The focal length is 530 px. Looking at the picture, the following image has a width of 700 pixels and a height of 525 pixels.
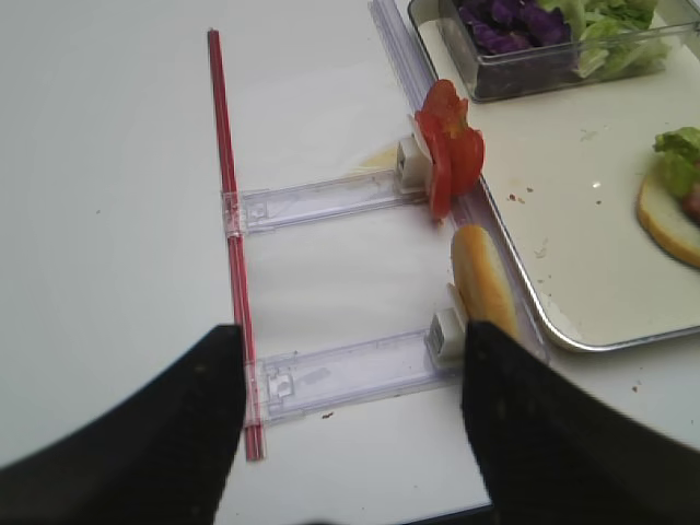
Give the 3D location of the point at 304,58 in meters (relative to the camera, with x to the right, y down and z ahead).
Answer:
(-0.043, -0.167, 0.501)

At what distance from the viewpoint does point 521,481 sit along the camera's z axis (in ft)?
0.260

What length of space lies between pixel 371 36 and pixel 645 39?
0.236m

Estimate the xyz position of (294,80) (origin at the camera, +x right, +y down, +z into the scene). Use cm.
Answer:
(-5.1, -14.2, 48.6)

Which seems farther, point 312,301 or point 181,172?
point 181,172

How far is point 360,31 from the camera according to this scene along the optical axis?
0.521 meters

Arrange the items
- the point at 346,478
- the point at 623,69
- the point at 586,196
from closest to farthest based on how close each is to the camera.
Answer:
the point at 346,478
the point at 586,196
the point at 623,69

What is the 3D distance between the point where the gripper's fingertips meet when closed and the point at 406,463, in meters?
0.213

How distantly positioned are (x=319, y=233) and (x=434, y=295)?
0.095 metres

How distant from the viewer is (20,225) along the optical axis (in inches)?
16.04

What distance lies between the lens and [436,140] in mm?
370

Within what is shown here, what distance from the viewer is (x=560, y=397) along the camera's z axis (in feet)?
0.276

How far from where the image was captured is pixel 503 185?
410mm

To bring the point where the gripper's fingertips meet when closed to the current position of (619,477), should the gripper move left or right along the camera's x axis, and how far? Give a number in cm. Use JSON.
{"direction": "right", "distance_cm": 2.9}

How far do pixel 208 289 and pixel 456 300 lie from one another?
172 millimetres

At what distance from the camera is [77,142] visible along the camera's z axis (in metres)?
0.452

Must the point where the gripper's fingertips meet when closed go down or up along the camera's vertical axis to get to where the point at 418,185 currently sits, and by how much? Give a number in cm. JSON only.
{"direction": "up", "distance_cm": 6.7}

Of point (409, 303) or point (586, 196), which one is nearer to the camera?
point (409, 303)

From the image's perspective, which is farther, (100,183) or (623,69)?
(623,69)

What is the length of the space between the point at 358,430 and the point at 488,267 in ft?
0.418

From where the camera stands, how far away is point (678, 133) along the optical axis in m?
0.381

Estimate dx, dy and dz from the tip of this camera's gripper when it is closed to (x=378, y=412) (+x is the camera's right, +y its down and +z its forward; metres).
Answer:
(0.016, 0.077, 0.201)

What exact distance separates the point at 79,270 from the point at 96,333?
54 mm

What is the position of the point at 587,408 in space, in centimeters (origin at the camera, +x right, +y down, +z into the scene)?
(3.5, 2.6, 8.1)

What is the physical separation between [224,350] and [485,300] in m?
0.187

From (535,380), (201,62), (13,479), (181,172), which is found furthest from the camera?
(201,62)

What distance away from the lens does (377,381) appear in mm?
332
